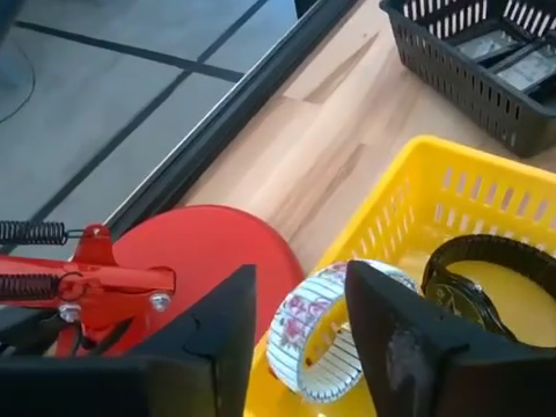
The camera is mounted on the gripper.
Prompt: If something struck the yellow tray at (452, 191) on its right as seen in the photo, would the yellow tray at (452, 191) move toward the middle or the edge of the frame?
Response: The middle

Prompt: Which side of centre, right or left, is the only one the part of the yellow tray at (452, 191) is present in?
Response: Right

